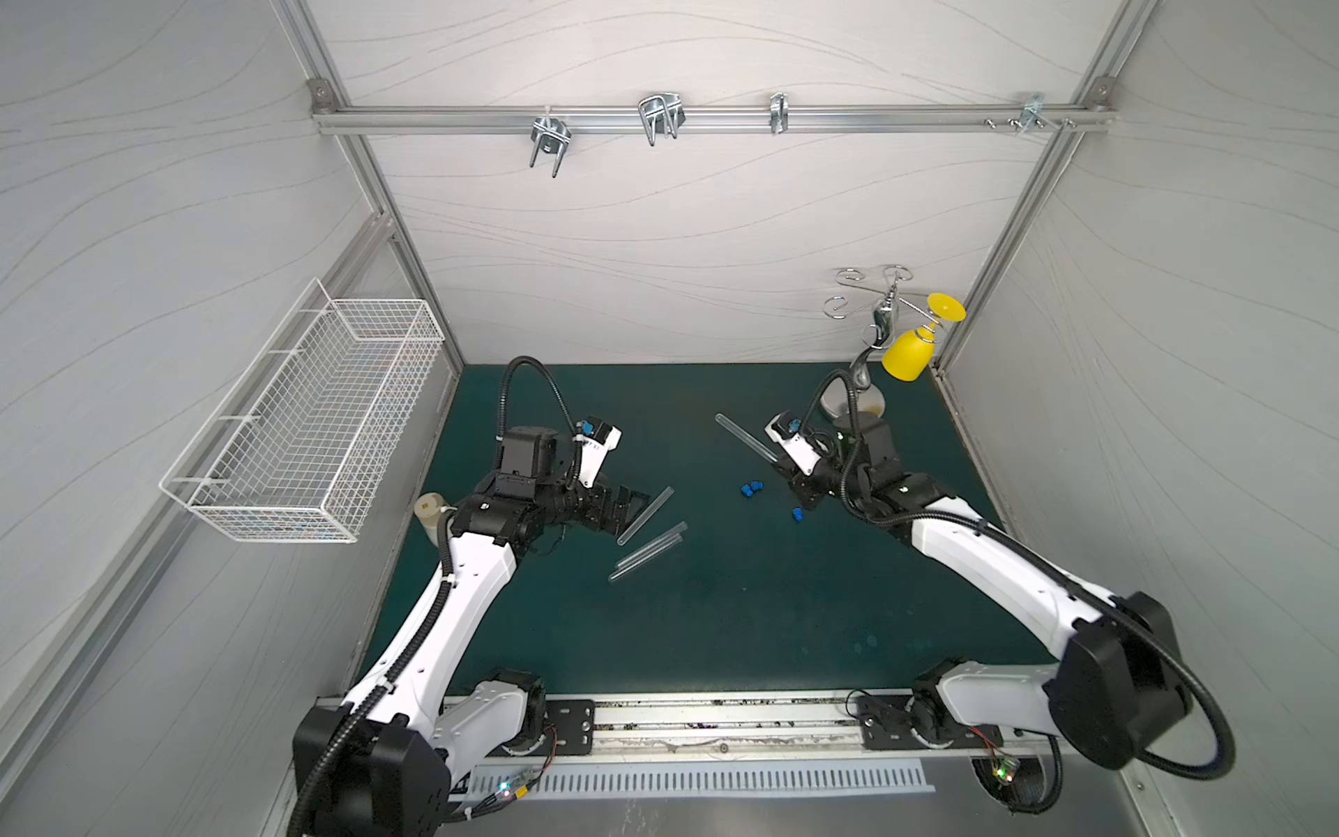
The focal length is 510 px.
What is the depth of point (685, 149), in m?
0.879
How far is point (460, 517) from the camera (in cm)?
54.5
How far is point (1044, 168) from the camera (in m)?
0.902
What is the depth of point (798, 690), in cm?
78.6
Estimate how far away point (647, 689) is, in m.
0.782
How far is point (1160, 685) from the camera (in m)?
0.433
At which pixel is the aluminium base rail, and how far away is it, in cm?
(629, 729), 76.0 cm
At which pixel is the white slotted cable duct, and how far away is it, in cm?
(735, 779), 71.4 cm
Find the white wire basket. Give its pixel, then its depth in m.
(321, 413), 0.727 m
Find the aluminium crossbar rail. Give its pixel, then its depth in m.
(972, 118), 0.830 m
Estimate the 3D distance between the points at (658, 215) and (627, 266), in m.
0.149
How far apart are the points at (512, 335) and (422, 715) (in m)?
0.920
